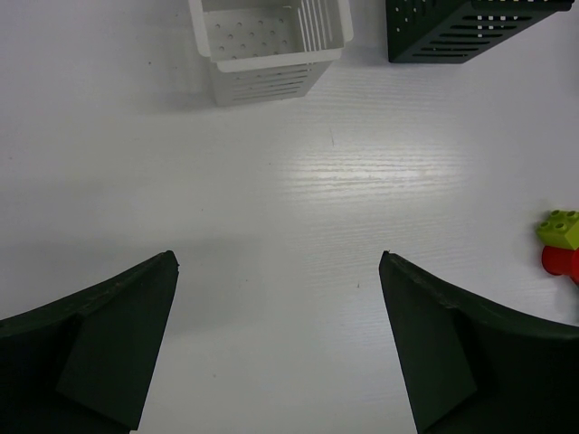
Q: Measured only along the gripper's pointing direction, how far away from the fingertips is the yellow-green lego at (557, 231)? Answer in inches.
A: Around 4.6 in forward.
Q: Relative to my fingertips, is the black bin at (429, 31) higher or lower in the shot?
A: The black bin at (429, 31) is higher in the shot.
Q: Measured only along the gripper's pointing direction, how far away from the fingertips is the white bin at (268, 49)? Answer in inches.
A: Around 8.2 in forward.
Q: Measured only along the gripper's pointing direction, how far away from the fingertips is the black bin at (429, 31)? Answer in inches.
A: Around 6.9 in forward.
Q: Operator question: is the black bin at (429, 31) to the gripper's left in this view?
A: No.
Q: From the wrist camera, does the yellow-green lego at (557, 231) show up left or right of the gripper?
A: From what I can see, right.
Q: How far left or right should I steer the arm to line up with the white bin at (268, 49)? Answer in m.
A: Roughly 0.012 m left for the white bin at (268, 49).
